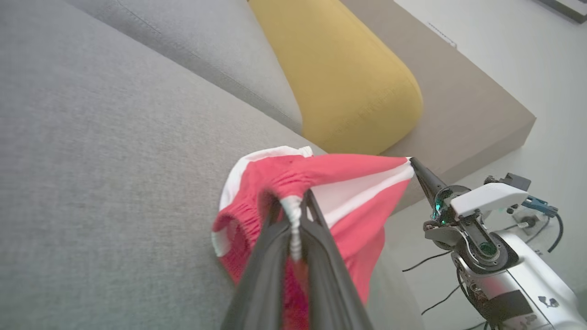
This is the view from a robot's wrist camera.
(1) How far are the yellow bolster cushion at pixel column 339, row 78 and the spot at column 445, row 131 from each other?
Solution: 42.4 cm
(2) Report the depth value at the spot at column 85, row 228.
Solution: 11.6 cm
(3) If you measured straight from the spot at column 92, row 132 to the spot at column 169, row 156 with a ruler, what would you get?
Solution: 5.4 cm
(4) From the camera, how far is the spot at column 169, row 156?
Solution: 19.2 cm
(5) the depth at the yellow bolster cushion at pixel column 339, row 78?
Solution: 69.8 cm
(6) How far off is the spot at column 454, row 63 from whoever took this picture?
Solution: 80.8 cm
(7) Estimate, in the real 3D scene, the distance from the spot at column 454, row 63 to the spot at column 85, row 228.
Solution: 108.6 cm
